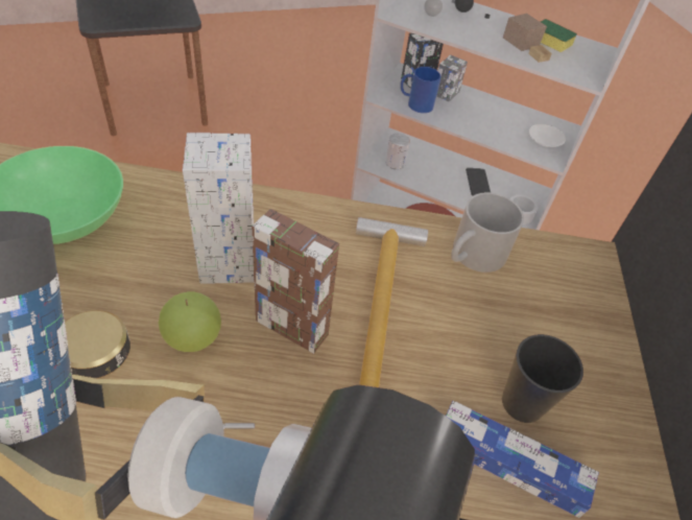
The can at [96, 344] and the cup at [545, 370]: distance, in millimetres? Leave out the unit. 557
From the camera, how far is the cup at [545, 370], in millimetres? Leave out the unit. 739
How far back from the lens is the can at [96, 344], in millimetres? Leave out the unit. 719
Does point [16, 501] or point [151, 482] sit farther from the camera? point [16, 501]
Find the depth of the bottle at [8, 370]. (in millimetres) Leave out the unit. 422
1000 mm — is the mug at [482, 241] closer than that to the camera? yes
